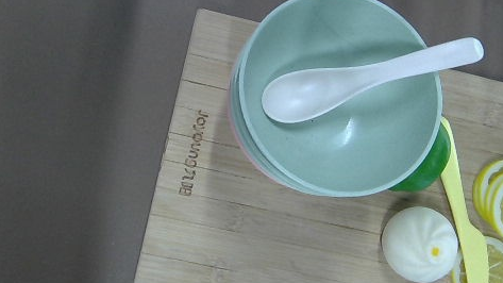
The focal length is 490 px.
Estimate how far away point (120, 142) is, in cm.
40.8
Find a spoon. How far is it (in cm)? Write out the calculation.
Position in the image: (341, 92)
Edges: (262, 103), (480, 60)
Span in pixels = √((480 - 262)² + (103 - 60)²) = 222 px
Actual span ≈ 14.7 cm
Depth = focal length · actual span / span in pixels = 490 · 14.7 / 222 = 32.4 cm
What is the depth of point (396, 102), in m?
0.355
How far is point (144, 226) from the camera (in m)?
0.402
